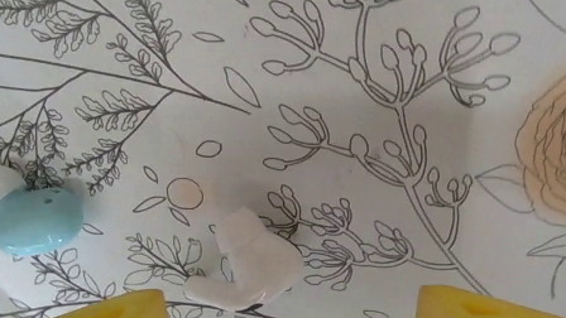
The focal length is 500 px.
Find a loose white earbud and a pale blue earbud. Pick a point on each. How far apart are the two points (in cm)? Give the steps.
Loose white earbud: pixel (245, 275), depth ≈ 11.9 cm
Pale blue earbud: pixel (33, 215), depth ≈ 11.2 cm
Difference across the image ≈ 5.0 cm
Depth difference = 11.9 - 11.2 = 0.7 cm
Straight-line distance = √(difference across the image² + depth difference²) = √(5.0² + 0.7²) = 5.0 cm
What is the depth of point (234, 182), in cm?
11.9
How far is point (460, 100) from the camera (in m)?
0.107
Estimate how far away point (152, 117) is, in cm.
11.5
